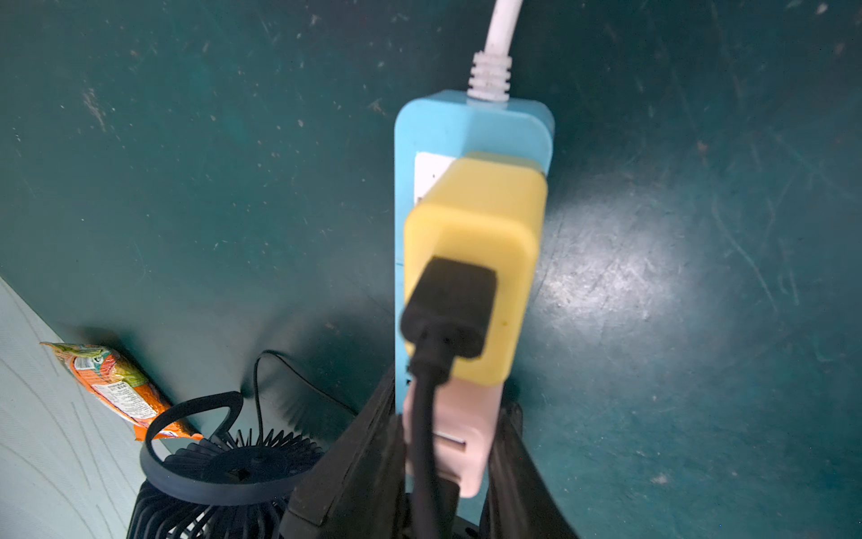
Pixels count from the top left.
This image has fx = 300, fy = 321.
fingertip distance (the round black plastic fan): 177 mm.
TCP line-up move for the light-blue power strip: Right: 2 mm and up: 82 mm.
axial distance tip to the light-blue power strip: 29 mm.
